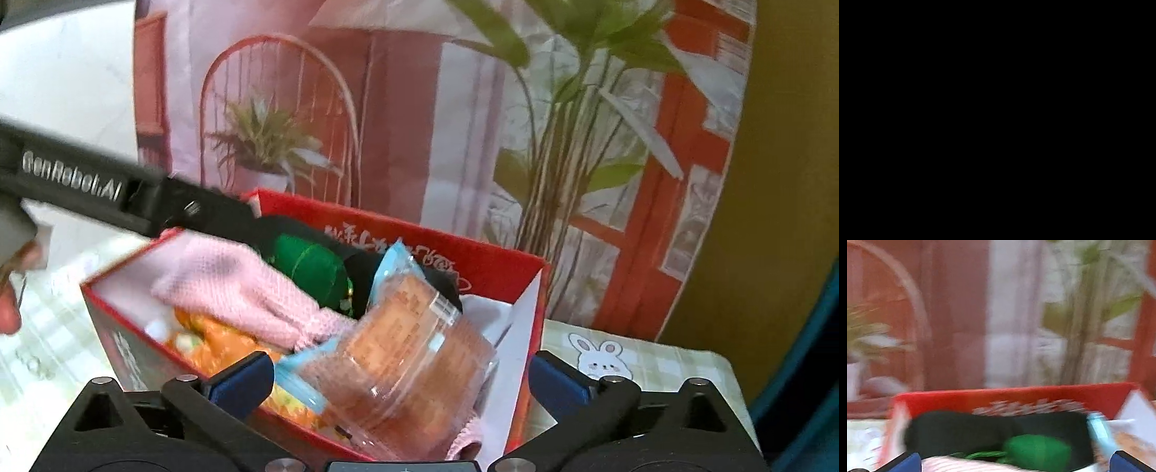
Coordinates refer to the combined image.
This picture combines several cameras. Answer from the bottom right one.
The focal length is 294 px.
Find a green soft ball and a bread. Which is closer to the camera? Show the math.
Green soft ball: pixel (1035, 448), depth ≈ 23.0 cm
Bread: pixel (1133, 444), depth ≈ 30.4 cm
Compare the depths: 23.0 < 30.4
Answer: green soft ball
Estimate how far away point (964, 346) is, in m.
0.526
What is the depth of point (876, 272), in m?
0.443
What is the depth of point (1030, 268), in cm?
46.1
